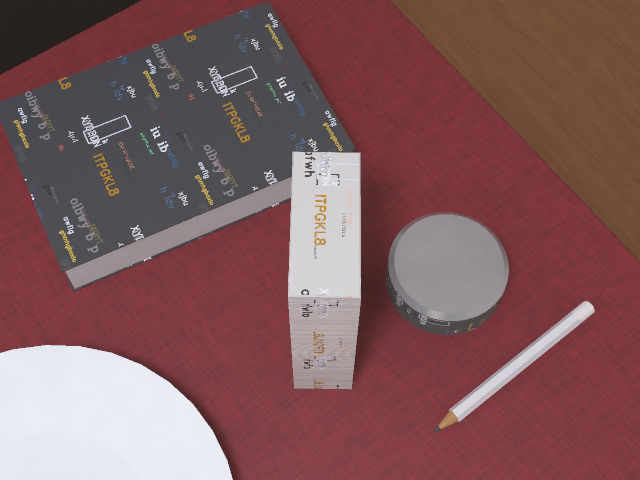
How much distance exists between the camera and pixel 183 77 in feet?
2.443

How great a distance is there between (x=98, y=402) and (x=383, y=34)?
38.2cm

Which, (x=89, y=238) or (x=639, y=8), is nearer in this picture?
(x=89, y=238)

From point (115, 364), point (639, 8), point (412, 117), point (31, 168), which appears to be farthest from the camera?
point (639, 8)

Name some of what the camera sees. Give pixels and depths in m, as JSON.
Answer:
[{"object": "box", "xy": [324, 268], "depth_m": 0.532}, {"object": "pencil", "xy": [516, 365], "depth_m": 0.666}]

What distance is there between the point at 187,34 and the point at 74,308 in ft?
0.770

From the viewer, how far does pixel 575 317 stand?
2.240 feet

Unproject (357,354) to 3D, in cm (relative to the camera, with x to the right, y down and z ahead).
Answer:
(2.7, 8.1, 68.0)

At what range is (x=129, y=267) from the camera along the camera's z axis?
709 millimetres

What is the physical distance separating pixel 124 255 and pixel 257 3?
26.4cm

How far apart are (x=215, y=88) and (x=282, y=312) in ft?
0.600

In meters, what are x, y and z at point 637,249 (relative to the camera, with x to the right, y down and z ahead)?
(0.473, 0.014, 1.433)

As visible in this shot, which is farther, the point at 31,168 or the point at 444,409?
the point at 31,168

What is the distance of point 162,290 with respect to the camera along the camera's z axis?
27.64 inches

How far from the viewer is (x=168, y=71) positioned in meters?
0.747

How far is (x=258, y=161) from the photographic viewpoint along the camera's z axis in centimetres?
71.1

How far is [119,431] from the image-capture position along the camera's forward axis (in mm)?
647

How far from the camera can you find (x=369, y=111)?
2.536 feet
